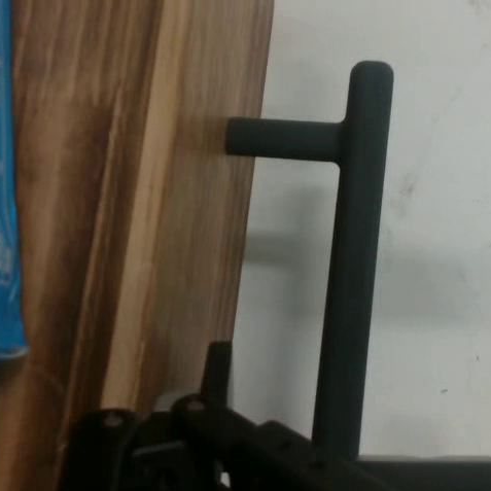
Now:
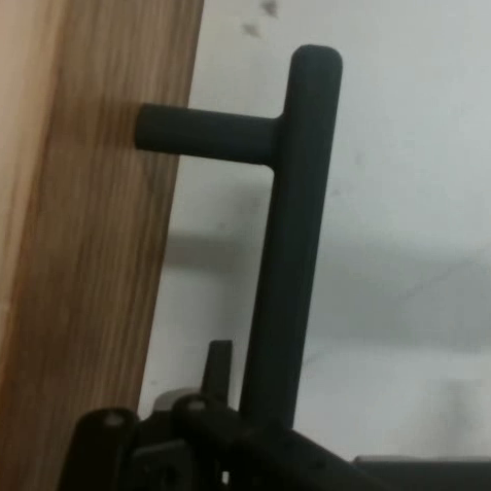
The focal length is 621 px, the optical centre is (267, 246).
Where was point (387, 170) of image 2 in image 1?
out of view
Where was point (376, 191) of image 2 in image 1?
out of view
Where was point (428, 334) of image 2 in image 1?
out of view
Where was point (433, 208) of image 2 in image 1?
out of view
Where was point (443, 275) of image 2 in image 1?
out of view
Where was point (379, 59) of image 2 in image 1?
out of view
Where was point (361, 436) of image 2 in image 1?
out of view
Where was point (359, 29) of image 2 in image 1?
out of view
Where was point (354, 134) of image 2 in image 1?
out of view
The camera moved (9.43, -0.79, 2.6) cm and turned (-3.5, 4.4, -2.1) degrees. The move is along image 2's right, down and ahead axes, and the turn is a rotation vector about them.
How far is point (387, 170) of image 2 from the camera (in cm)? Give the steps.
Match in image 1: out of view, so can't triangulate
Estimated depth ≈ 24.3 cm
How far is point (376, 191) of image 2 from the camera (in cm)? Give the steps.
Match in image 1: out of view, so can't triangulate
Estimated depth ≈ 24.2 cm
